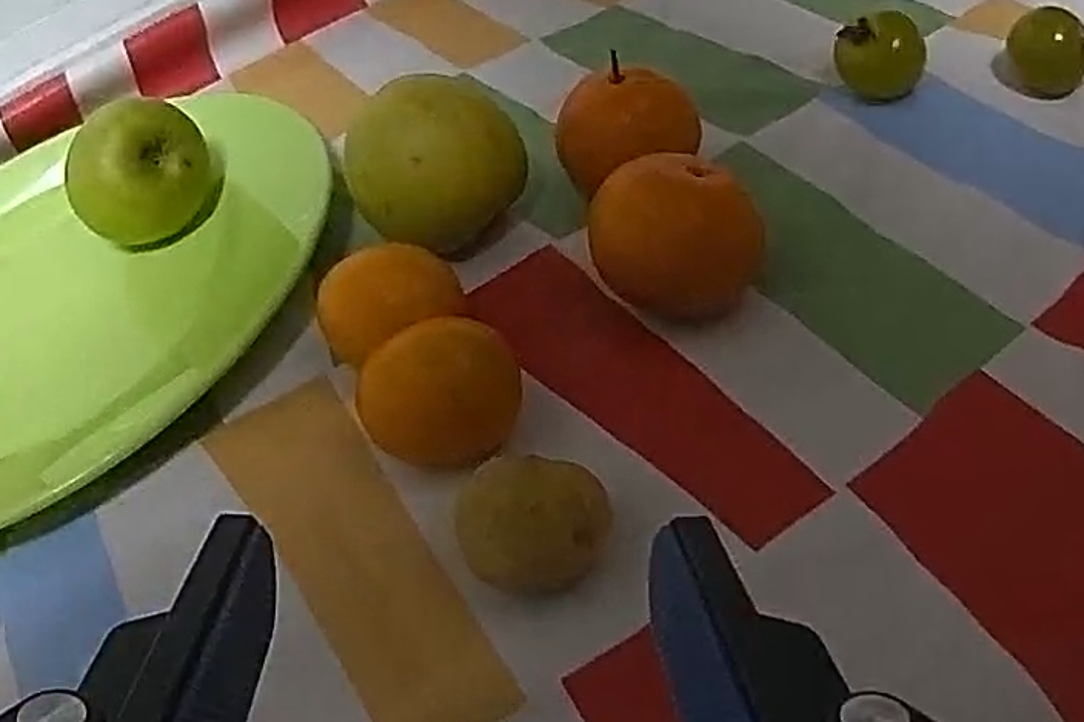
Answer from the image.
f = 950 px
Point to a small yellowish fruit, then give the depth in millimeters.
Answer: [533, 521], 166 millimetres
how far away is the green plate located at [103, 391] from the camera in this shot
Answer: 258 millimetres
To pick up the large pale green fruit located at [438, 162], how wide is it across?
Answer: 49 millimetres
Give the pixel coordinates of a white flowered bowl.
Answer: No white flowered bowl in view, so I can't say.
